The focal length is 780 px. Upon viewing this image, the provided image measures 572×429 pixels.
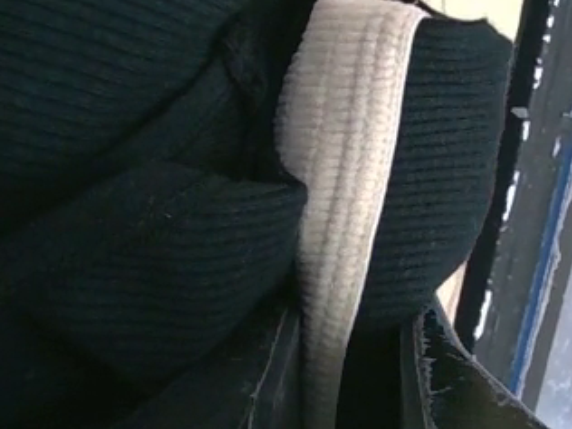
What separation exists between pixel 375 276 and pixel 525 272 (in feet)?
0.72

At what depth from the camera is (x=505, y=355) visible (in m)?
0.32

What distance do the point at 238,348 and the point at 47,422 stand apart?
25mm

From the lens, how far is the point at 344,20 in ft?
0.38

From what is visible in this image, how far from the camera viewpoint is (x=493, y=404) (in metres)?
0.09

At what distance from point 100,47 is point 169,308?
0.03 meters

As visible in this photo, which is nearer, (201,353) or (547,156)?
(201,353)

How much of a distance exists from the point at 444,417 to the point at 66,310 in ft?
0.15

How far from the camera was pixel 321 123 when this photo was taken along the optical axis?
0.378ft

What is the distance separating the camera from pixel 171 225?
0.10 m

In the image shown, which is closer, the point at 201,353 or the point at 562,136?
the point at 201,353

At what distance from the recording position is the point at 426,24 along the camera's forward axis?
4.43 inches

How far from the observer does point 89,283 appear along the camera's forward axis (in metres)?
0.10

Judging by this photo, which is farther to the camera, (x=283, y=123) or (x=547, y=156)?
(x=547, y=156)

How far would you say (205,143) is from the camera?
0.381 feet

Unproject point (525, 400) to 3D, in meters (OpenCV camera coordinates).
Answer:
(0.113, 0.088, 0.360)

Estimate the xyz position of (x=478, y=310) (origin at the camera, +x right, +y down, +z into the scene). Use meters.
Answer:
(0.071, 0.035, 0.284)
